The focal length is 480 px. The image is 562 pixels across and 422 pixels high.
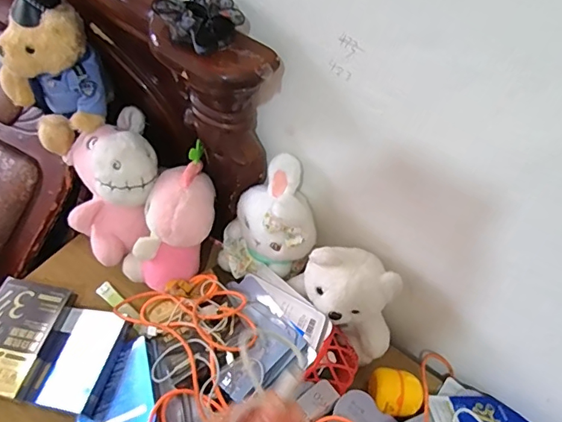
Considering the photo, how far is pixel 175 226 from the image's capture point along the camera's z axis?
0.709m

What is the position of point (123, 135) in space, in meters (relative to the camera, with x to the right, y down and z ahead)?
(-0.236, -0.111, 0.730)

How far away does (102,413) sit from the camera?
2.173ft

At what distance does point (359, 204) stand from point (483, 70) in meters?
0.284

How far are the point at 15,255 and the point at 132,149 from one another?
1.108 ft

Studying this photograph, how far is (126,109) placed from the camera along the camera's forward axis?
0.814 m

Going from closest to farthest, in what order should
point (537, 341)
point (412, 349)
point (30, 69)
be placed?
point (537, 341)
point (30, 69)
point (412, 349)

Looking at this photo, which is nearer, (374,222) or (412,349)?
(374,222)

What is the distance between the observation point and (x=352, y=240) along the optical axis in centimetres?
74.5

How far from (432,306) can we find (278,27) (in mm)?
456

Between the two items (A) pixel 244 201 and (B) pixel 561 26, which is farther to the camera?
(A) pixel 244 201

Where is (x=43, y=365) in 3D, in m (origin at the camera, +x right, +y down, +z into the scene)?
(-0.355, 0.232, 0.712)

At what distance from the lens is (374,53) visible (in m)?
0.514

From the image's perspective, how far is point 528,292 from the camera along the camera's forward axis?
600 mm

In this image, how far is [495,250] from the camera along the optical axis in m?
0.581

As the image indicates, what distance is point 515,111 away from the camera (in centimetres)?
45.2

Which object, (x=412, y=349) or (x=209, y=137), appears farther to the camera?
(x=412, y=349)

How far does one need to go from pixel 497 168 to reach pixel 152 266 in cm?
51.8

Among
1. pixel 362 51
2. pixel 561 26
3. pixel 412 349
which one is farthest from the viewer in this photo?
pixel 412 349

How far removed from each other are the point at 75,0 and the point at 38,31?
10.3 centimetres

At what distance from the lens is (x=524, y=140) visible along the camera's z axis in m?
0.460

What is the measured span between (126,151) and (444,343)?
0.580 meters

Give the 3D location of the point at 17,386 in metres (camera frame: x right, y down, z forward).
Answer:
(-0.372, 0.248, 0.669)
